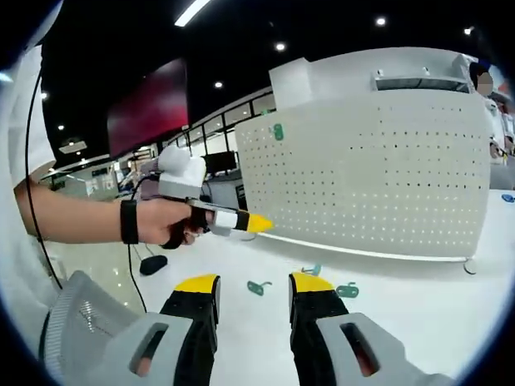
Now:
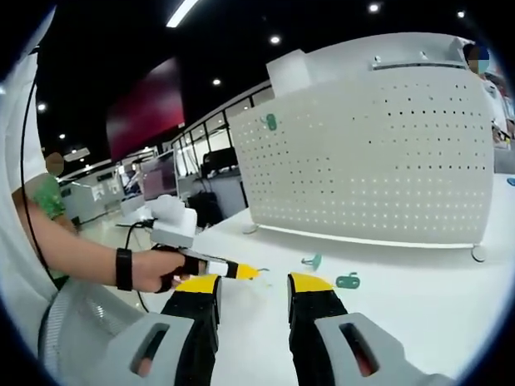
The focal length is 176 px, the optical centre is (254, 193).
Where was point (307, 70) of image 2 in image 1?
[309, 79]
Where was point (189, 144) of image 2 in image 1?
[186, 145]
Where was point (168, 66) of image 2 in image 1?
[174, 67]
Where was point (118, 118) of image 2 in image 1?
[120, 115]
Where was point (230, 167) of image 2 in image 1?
[225, 171]
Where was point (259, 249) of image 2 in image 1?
[258, 257]
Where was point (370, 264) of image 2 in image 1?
[369, 276]
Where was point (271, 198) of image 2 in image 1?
[272, 207]
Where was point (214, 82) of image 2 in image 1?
[216, 85]
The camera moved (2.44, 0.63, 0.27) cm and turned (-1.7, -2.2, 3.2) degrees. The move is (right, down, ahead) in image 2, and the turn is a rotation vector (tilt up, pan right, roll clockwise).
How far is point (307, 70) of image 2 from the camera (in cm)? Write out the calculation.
Match in image 1: (309, 79)
Lens distortion: too large to triangulate
Estimated depth: about 213.6 cm
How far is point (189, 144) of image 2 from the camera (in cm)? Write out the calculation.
Match in image 1: (186, 145)
Lens distortion: too large to triangulate
Estimated depth: about 549.1 cm
